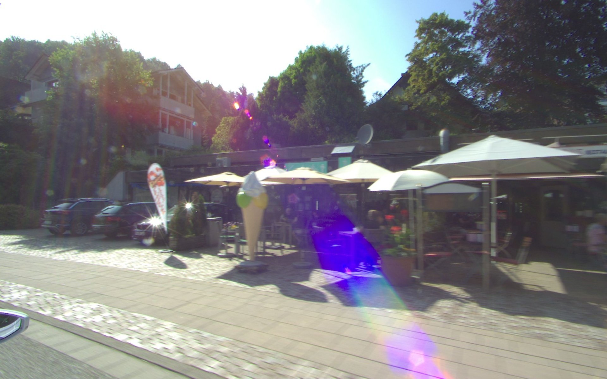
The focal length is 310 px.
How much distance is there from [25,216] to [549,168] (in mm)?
21625

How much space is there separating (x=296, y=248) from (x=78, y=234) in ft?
31.6

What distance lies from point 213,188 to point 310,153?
228 inches

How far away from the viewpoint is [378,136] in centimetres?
2973

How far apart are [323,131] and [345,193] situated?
14.6m

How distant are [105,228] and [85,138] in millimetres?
14150

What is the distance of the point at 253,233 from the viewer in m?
6.63

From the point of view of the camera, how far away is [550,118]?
31734 mm

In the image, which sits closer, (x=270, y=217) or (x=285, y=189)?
(x=270, y=217)

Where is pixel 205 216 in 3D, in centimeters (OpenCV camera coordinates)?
(-323, 68, 1021)

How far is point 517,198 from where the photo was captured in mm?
20308

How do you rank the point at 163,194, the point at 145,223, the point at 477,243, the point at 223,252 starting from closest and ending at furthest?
the point at 477,243 < the point at 223,252 < the point at 163,194 < the point at 145,223

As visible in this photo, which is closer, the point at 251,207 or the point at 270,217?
the point at 251,207

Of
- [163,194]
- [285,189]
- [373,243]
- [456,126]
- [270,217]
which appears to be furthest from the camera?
[456,126]

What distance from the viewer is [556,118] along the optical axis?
105ft

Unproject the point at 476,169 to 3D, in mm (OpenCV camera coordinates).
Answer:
(4342, -632, 7797)

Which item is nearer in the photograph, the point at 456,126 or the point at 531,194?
the point at 531,194

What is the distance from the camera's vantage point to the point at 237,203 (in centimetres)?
654

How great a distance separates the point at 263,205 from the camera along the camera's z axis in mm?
6576

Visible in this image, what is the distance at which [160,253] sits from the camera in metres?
8.68

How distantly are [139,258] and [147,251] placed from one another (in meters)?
1.23

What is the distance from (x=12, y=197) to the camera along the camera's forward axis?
18.8 metres

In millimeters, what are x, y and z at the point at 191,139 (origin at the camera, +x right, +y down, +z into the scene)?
(-11425, -5465, 31555)
